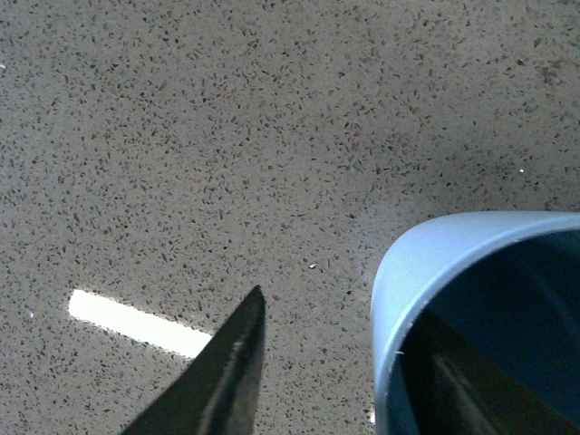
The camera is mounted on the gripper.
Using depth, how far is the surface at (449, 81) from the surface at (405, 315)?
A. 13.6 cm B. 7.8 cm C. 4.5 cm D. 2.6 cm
A
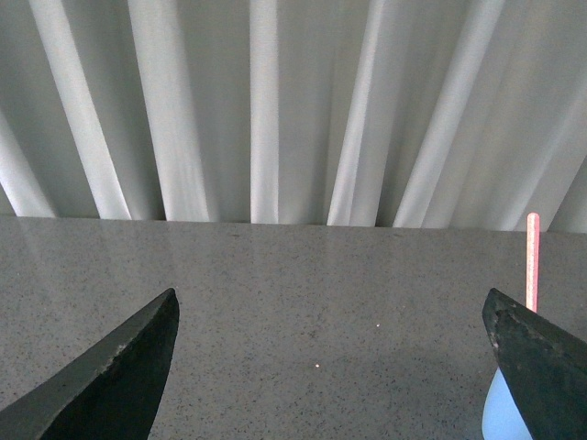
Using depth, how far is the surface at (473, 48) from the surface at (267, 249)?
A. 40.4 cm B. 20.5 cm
A
